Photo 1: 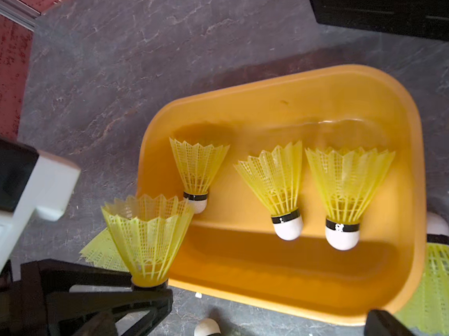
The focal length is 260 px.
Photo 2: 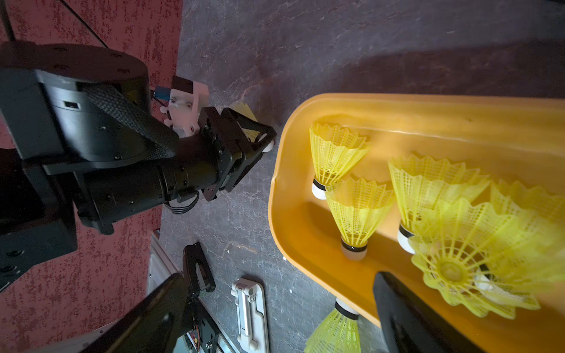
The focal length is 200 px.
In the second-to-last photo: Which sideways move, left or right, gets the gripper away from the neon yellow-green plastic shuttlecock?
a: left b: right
b
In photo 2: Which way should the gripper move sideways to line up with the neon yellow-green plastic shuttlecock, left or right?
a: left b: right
b
